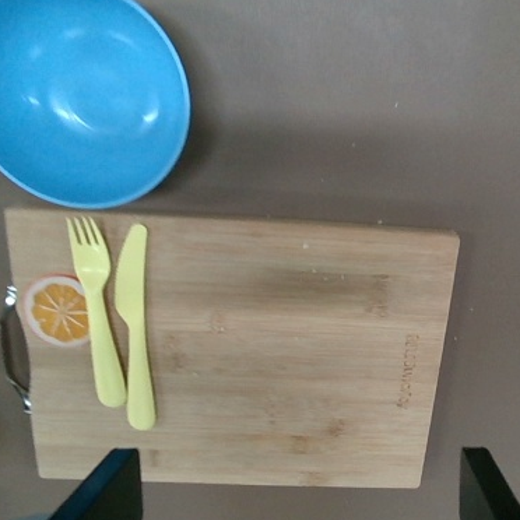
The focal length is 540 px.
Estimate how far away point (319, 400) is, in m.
0.446
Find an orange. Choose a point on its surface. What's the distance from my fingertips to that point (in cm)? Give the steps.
Where the fingertips would meet: pixel (301, 459), depth ~ 16.4 cm
Orange: pixel (56, 315), depth ~ 40.4 cm
Ahead = object depth - fingertip depth = 40.4 - 16.4 = 24.0 cm
Right of the fingertips ~ -19.9 cm
Down from the fingertips ~ -1.7 cm
Straight-line distance = sqrt(ahead**2 + right**2 + down**2) = sqrt(24.0**2 + (-19.9)**2 + (-1.7)**2) = 31.2 cm
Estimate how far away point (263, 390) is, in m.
0.440
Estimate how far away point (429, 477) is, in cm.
49.5
